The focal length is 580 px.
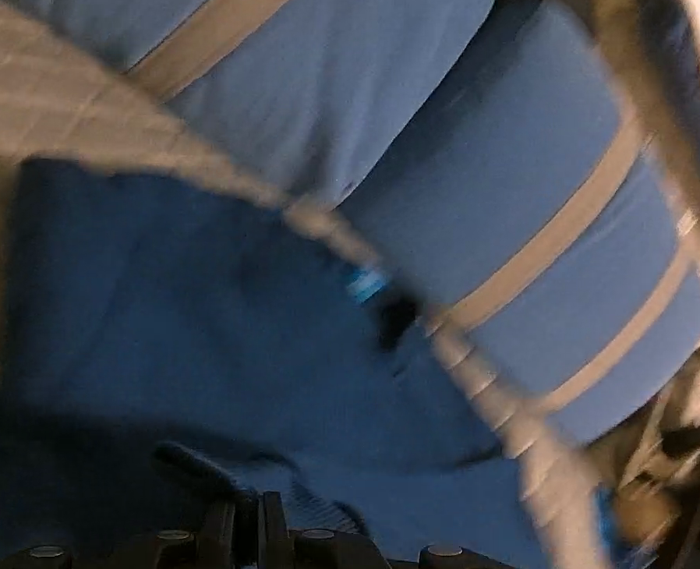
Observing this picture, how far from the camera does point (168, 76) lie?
0.399 m

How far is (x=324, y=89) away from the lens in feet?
1.419

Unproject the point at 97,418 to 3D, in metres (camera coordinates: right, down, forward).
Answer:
(-0.090, 0.047, 0.190)

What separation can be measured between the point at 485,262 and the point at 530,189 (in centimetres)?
8.6

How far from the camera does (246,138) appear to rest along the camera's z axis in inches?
17.52

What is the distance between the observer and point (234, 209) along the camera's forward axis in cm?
37.3

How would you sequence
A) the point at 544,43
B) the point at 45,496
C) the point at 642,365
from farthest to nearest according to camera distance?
the point at 642,365 > the point at 544,43 > the point at 45,496

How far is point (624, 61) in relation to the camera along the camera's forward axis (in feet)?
2.022

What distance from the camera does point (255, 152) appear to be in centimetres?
45.4

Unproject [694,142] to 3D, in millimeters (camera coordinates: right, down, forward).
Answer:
(459, -201, 653)

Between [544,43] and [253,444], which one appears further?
[544,43]

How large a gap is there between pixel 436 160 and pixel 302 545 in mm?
452

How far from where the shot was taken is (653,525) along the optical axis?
2.360 feet

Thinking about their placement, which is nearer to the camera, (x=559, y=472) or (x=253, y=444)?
(x=253, y=444)

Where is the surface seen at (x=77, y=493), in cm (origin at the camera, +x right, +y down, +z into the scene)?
(-8.8, 6.7, 16.6)

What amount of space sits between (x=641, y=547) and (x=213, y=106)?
0.787m

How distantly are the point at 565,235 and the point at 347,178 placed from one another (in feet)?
0.799

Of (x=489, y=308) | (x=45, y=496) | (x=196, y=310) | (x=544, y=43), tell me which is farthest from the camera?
(x=489, y=308)

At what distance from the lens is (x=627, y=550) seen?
71.5 cm

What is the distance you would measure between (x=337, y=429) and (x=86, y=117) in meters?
0.257

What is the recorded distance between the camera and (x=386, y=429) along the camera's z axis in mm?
381

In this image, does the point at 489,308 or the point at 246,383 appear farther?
the point at 489,308

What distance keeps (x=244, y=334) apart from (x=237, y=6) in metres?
0.239
